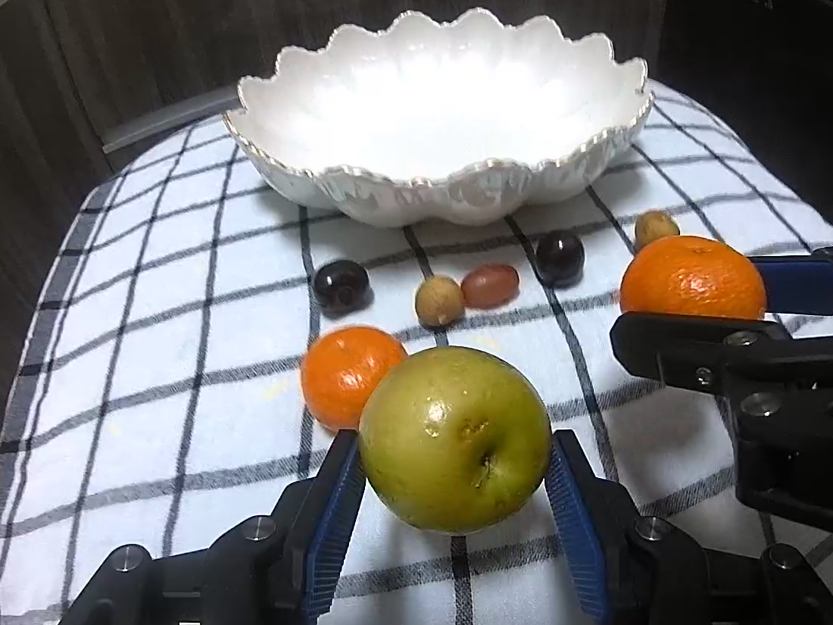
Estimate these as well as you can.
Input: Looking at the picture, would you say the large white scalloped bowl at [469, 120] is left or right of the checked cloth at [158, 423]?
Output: Right.
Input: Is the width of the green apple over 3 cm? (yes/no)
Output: Yes.
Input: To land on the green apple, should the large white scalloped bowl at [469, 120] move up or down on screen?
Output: Down.
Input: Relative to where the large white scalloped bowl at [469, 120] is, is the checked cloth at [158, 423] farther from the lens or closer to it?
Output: Closer.
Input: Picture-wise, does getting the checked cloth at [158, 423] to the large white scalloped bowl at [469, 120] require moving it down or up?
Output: Up.
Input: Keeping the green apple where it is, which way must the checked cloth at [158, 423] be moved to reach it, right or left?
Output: Right.
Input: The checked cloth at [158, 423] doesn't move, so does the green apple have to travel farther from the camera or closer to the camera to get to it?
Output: Farther.
